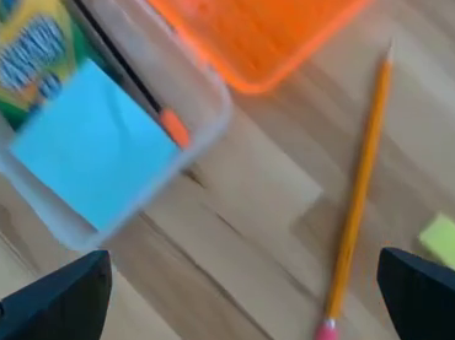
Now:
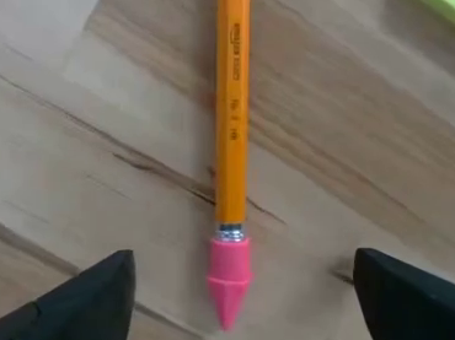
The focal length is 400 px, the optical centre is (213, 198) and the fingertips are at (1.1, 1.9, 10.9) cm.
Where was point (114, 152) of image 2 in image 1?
[288, 279]
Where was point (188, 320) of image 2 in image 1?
out of view
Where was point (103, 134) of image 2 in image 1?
[285, 270]
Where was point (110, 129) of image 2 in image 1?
[288, 269]
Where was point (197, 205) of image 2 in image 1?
[317, 308]
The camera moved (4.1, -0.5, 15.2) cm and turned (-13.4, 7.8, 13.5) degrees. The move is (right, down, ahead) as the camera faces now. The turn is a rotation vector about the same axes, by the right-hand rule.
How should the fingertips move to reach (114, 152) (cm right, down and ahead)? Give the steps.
Match in image 1: (288, 279)
Lens distortion: small
Corrected for the turn = (288, 279) rotated by (13.4, -7.8, -13.5) degrees = (238, 172)
Disparity in x = 238 - 114 = 124 px
Pixels from centre = 238 - 213 = 25 px
Depth = (focal length * move right - pixels from centre * move ahead) / disparity = (400 * 4.1 - 25 * 15.2) / 124 = (1640 - 380) / 124 = 1260 / 124 = 10.2 cm
Right of the camera = (x - centre x) * depth / focal length = (114 - 213) * 10.2 / 400 = -2.5 cm
Down from the camera = (y - centre y) * depth / focal length = (152 - 198) * 10.2 / 400 = -1.2 cm
From the fingertips = (right, down, depth) - fingertips = (-2.5, -1.2, 10.2) - (1.1, 1.9, 10.9) = (-3.6, -3.1, -0.7) cm
Between the fingers? no
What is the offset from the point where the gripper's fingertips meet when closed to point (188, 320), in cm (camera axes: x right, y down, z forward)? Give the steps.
Match in image 1: out of view, so can't triangulate
Depth by eye ~ 11.5 cm
Right of the camera = (x - centre x) * depth / focal length = (188 - 213) * 11.5 / 400 = -0.7 cm
Down from the camera = (y - centre y) * depth / focal length = (320 - 198) * 11.5 / 400 = 3.5 cm
From the fingertips = (right, down, depth) - fingertips = (-0.7, 3.5, 11.5) - (1.1, 1.9, 10.9) = (-1.8, 1.6, 0.6) cm
Between the fingers? maybe
